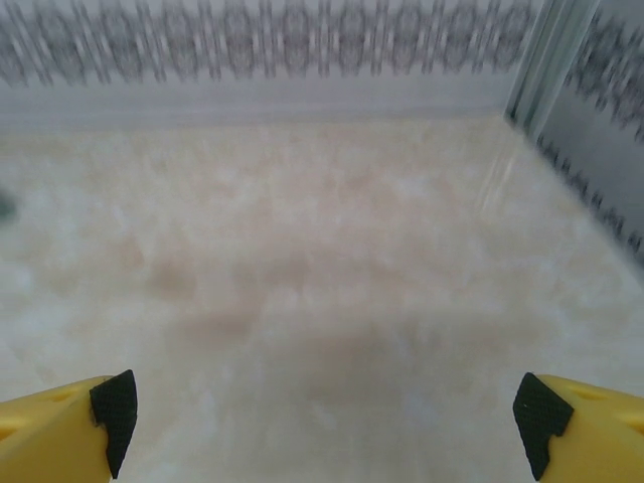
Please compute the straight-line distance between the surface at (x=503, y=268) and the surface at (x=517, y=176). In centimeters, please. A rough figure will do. about 12 centimeters
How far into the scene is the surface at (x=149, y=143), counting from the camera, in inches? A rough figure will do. about 16 inches
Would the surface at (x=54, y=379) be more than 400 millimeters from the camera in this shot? no
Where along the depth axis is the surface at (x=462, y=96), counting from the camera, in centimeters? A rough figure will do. about 47 centimeters
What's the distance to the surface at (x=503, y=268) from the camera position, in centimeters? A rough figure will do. about 29 centimeters
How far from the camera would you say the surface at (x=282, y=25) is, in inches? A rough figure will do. about 16 inches
